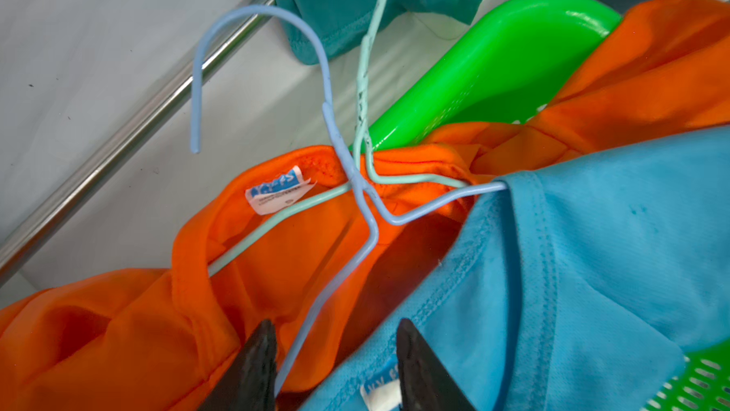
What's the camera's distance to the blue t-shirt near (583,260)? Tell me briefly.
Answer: Maybe 12.1 centimeters.
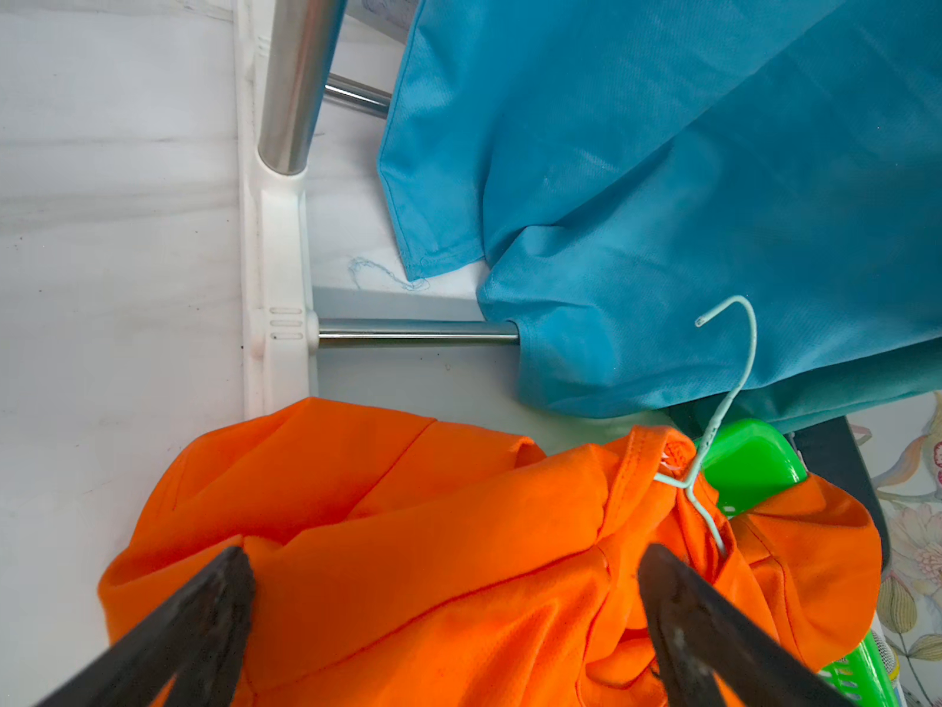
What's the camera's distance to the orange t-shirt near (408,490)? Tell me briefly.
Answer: Maybe 13.8 centimeters.
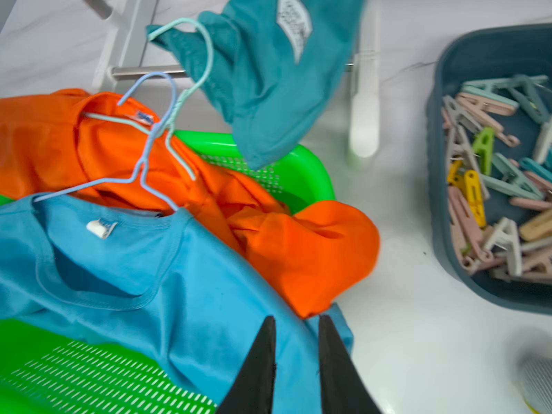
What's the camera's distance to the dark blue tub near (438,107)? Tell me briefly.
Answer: Maybe 22.3 centimeters.
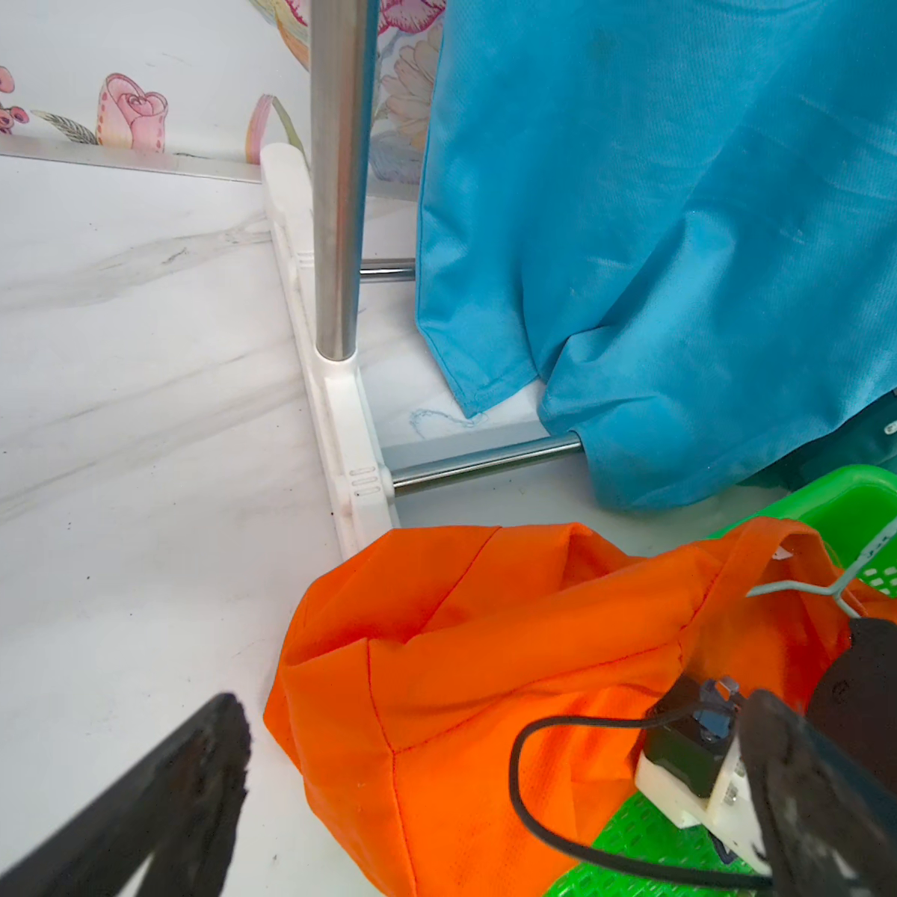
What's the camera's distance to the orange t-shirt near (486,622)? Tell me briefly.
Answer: Maybe 18.5 centimeters.
